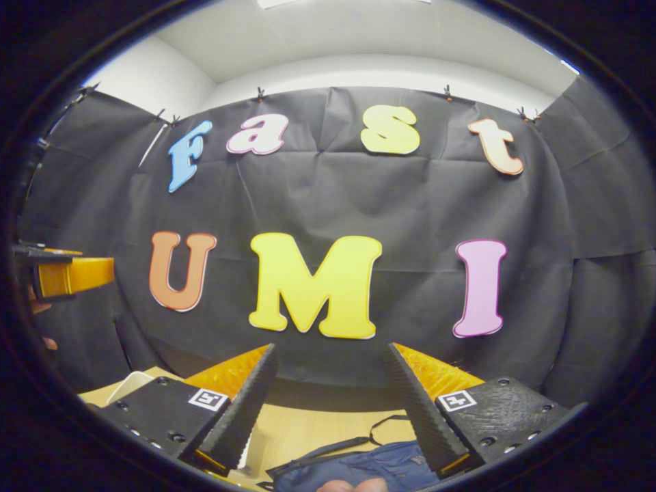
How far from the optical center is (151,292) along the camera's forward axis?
56.1cm

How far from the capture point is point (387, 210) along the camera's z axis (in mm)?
598

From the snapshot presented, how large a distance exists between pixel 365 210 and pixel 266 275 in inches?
13.37

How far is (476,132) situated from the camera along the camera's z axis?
0.593m

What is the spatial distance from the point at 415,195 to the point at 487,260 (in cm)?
28.9

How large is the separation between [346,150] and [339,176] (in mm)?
112

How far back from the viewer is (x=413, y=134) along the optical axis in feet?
2.056

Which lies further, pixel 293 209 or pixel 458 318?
pixel 293 209

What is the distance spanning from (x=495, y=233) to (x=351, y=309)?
1.596ft

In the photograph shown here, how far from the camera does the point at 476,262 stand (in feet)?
1.674

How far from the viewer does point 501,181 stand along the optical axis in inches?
21.62

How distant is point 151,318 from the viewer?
0.539m

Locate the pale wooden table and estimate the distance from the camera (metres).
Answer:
[313,427], 0.469 metres

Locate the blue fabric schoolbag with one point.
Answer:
(368, 466)

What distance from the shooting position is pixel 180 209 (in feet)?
2.098

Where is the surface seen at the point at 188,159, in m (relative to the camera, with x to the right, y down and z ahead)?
(-0.513, -0.381, 0.668)

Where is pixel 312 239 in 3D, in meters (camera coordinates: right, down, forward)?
(-0.040, -0.021, 0.602)
